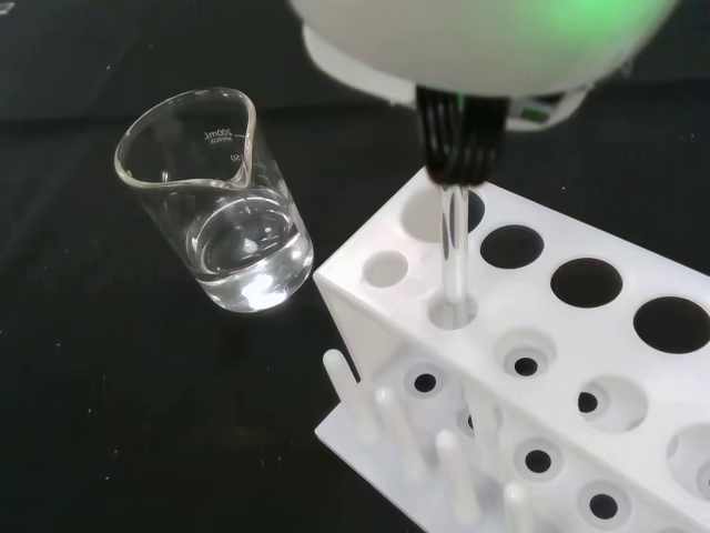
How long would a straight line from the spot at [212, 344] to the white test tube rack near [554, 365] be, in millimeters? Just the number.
204
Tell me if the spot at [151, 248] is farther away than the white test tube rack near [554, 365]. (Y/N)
Y
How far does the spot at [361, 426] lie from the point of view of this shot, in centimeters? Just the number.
27.9
